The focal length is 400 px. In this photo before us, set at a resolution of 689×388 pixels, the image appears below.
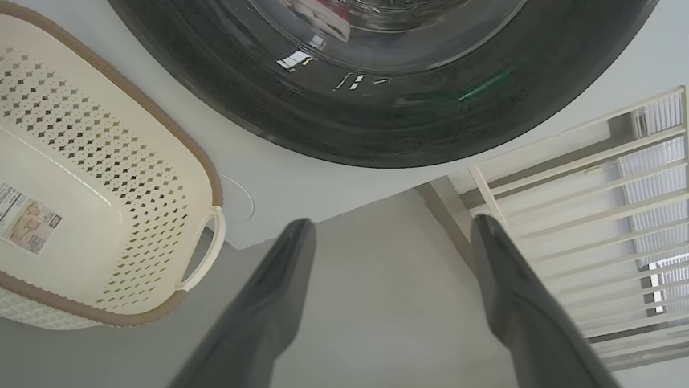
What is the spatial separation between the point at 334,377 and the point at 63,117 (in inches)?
23.06

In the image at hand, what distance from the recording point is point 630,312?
1.889 m

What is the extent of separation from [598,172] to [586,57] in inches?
50.36

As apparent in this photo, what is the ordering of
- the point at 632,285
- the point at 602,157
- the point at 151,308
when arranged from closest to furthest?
the point at 151,308, the point at 602,157, the point at 632,285

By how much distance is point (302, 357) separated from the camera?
692 mm

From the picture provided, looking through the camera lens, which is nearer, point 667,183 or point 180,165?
point 180,165

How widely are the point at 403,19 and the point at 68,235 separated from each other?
0.424 m

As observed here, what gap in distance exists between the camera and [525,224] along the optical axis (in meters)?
1.587

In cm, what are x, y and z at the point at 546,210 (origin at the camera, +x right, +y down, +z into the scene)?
(82.8, 7.2, 151.0)

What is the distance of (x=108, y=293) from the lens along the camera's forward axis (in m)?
0.456

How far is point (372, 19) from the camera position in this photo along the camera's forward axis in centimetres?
39.8

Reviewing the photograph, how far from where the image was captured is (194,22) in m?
0.340

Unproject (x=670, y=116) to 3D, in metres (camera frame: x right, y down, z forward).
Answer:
(1.089, -0.254, 1.125)

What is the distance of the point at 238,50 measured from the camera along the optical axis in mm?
350

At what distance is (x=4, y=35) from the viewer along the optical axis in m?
0.358

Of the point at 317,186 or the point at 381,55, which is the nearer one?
the point at 381,55

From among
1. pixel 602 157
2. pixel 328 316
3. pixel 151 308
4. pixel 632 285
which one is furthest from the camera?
pixel 632 285

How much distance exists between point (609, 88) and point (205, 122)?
43.3cm

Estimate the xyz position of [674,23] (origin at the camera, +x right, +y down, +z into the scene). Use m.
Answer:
(0.300, -0.154, 0.296)

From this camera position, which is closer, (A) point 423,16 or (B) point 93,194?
(A) point 423,16

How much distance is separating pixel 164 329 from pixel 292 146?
28.9 centimetres

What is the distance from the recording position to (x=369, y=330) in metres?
0.882

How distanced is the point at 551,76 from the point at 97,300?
1.655 ft
